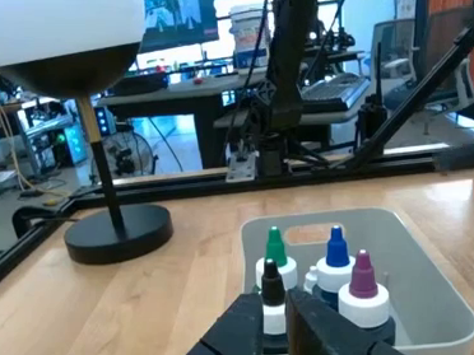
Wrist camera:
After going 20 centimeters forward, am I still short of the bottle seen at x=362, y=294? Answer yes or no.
No
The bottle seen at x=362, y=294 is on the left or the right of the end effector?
Right
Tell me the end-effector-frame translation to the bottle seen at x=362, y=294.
6.3 centimeters to the right, 5.7 centimeters down, 10.7 centimeters forward
